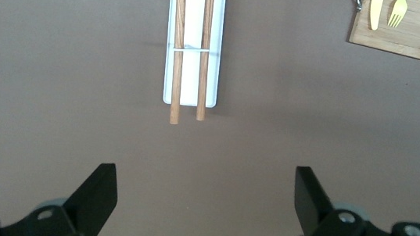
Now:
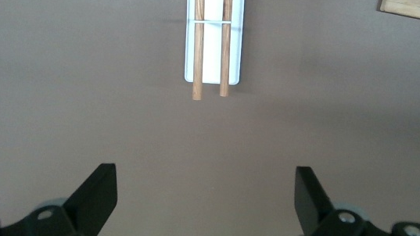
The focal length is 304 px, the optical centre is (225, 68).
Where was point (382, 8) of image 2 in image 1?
[351, 39]
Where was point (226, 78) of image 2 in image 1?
[203, 103]
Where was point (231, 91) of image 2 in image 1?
[208, 114]
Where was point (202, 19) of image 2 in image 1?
[181, 48]
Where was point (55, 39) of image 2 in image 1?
[35, 57]
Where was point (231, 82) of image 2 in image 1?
[207, 105]
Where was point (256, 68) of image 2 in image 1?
[232, 92]
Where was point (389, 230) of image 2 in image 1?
on the gripper
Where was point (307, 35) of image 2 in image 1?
[282, 62]
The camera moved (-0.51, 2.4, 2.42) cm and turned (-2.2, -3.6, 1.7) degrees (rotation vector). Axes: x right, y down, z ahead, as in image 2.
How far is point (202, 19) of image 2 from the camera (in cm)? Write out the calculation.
Match in image 1: (181, 48)
Lens distortion: small
Without the rotation = (181, 48) rotated by (2.2, 3.6, -1.7) degrees = (199, 37)
Shift in y = 37 - 19 = 18 px
Pixels from centre = 37 - 68 = -31 px
Depth = (focal length * move down - pixels from centre * move ahead) / shift = (304 * 2.4 - (-31) * 2.42) / 18 = (729.6 - (-75.02)) / 18 = 804.62 / 18 = 44.7 cm
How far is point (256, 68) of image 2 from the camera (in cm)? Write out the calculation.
Match in image 1: (232, 92)
Lens distortion: small
Without the rotation = (232, 92) rotated by (2.2, 3.6, -1.7) degrees = (252, 80)
Shift in y = 80 - 68 = 12 px
Pixels from centre = 80 - 68 = 12 px
Depth = (focal length * move down - pixels from centre * move ahead) / shift = (304 * 2.4 - 12 * 2.42) / 12 = (729.6 - 29.04) / 12 = 700.56 / 12 = 58.4 cm
